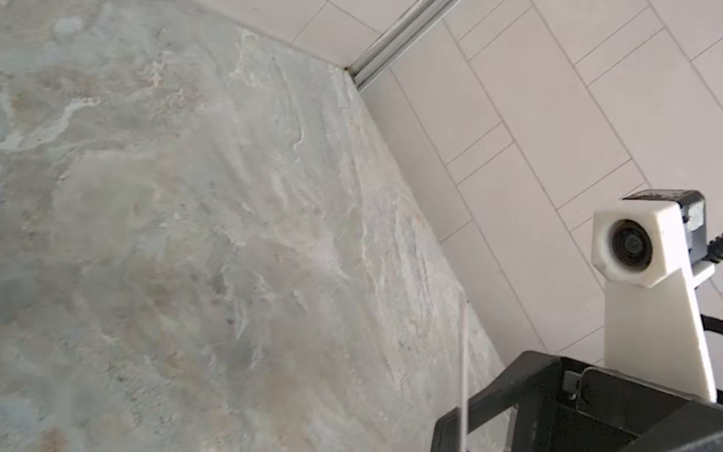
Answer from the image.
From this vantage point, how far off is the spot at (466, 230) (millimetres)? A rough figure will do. 812 mm
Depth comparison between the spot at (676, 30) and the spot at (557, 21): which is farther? The spot at (557, 21)
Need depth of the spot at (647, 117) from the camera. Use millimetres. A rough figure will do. 646 mm
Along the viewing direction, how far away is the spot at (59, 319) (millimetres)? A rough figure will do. 329 mm
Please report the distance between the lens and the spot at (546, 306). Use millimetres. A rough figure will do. 741 mm
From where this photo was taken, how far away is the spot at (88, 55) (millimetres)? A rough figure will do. 457 mm
